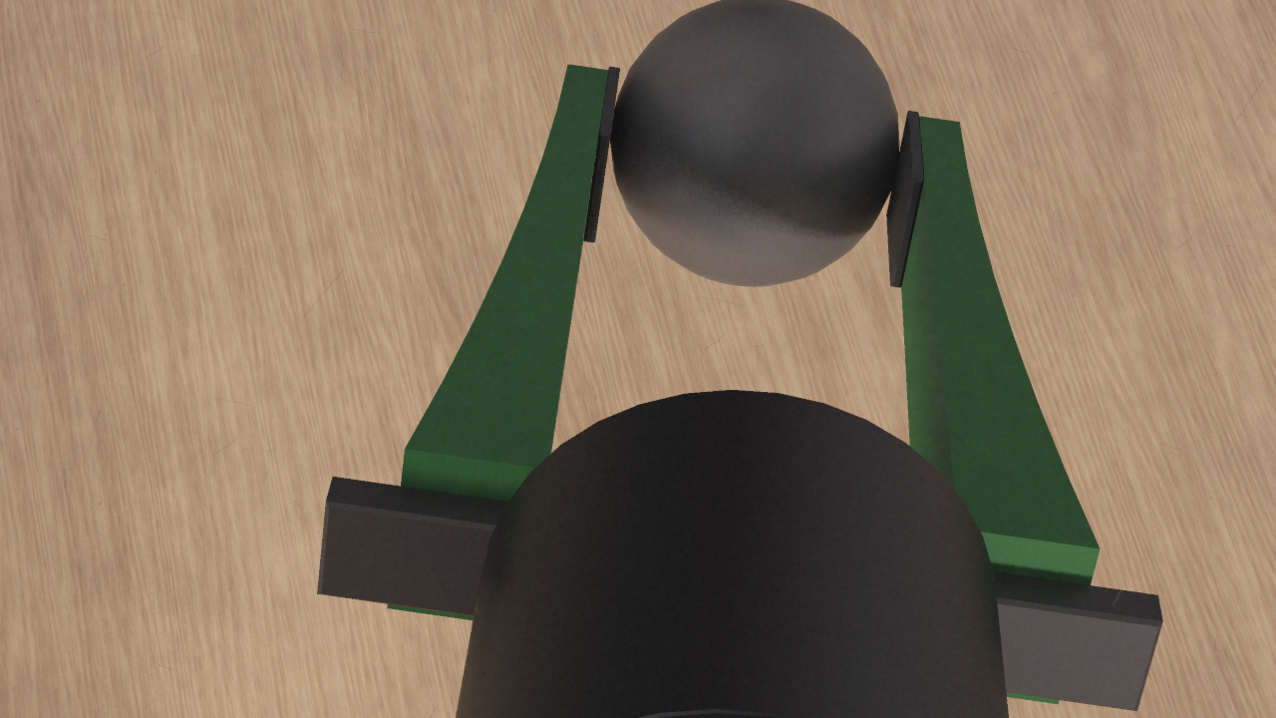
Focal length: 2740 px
Q: Who is nearer to the camera, the spot at pixel (673, 705) or the spot at pixel (755, 243)?
A: Should be the spot at pixel (673, 705).
Q: What is the true 3D distance from the ball at (755, 142) to the spot at pixel (673, 705) in inches?
A: roughly 6.1 inches
Q: Check whether the distance from the camera to the ball at (755, 142) is below 30 inches.
A: yes
Q: What's the distance between the spot at pixel (70, 357) and the spot at pixel (755, 243) in inches?
A: Approximately 49.5 inches.
Q: So how far away from us is the spot at pixel (613, 392) in this picture in inches?
A: Close to 62.3 inches.
Q: Which of the spot at pixel (1053, 576) and the spot at pixel (1101, 574) is the camera farther from?
A: The spot at pixel (1101, 574) is the farther one.
Q: How far are the spot at pixel (613, 392) and the spot at pixel (1101, 574) from each other in inches?
A: They're about 11.6 inches apart.
Q: Tell me how far into the scene the spot at pixel (70, 357) sits, measured from the camera. (in inches)
A: 63.0 inches.
